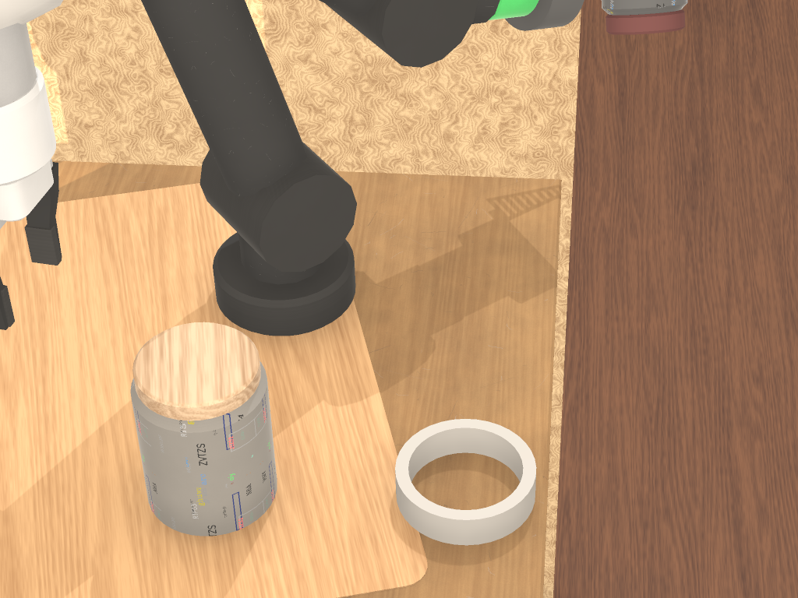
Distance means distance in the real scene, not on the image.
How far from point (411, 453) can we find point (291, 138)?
0.775 feet

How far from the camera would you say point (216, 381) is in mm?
1119

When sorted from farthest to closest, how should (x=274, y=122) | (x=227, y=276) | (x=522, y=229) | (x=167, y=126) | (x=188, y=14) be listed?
(x=167, y=126)
(x=522, y=229)
(x=227, y=276)
(x=274, y=122)
(x=188, y=14)

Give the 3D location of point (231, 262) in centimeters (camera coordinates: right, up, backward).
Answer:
(-12.5, 2.7, -134.5)

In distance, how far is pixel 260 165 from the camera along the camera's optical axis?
1.244 meters

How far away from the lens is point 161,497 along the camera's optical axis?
3.825 ft

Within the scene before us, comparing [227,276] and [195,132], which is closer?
[227,276]

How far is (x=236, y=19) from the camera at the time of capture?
116.6cm

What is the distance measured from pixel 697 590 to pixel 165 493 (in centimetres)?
100.6

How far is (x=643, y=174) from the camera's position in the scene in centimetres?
261.6

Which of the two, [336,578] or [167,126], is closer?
[336,578]

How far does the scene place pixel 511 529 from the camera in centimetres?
117.6

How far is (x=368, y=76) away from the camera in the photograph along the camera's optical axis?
1.577 meters

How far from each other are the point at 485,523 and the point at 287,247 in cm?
25.7

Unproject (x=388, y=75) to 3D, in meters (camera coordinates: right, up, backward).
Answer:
(-0.009, 0.195, -1.575)

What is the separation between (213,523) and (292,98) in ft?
1.776

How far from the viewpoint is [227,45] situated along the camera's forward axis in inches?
46.02
